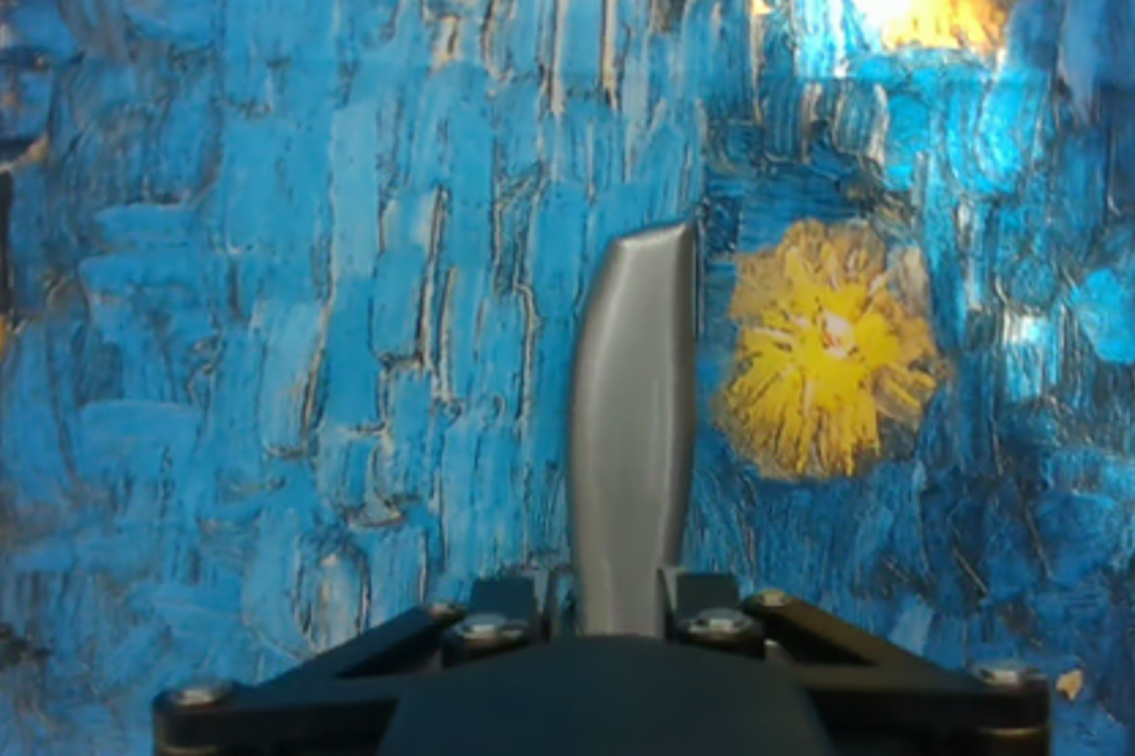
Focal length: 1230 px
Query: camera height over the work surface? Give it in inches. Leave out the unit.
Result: 12.7
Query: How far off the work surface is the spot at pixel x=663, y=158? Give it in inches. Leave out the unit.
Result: 0.0
